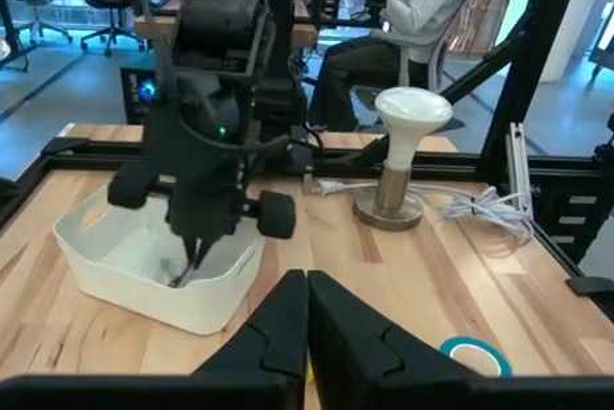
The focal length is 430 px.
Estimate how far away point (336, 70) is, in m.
2.005
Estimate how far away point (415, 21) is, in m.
1.774
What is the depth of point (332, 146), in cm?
79.7
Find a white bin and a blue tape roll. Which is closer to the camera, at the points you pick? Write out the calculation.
White bin: pixel (126, 254), depth ≈ 51.7 cm
Blue tape roll: pixel (457, 341), depth ≈ 40.1 cm
Depths: 40.1 < 51.7
Closer: blue tape roll
